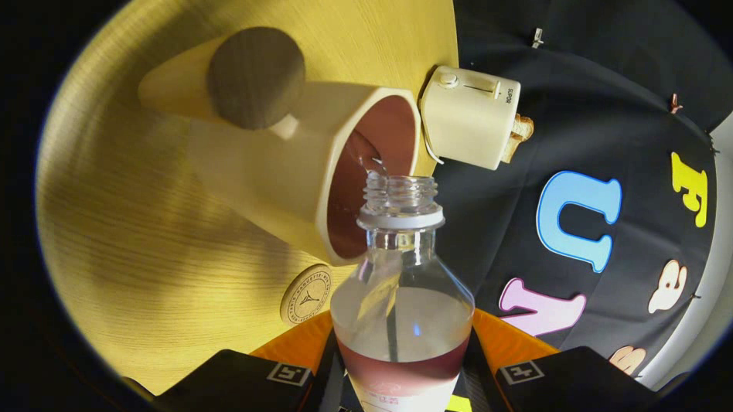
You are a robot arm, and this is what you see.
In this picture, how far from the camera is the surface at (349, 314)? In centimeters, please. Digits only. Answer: 9.5
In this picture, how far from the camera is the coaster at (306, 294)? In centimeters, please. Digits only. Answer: 25.9
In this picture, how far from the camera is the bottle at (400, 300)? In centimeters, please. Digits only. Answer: 8.8
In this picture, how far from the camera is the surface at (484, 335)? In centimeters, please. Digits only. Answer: 9.4
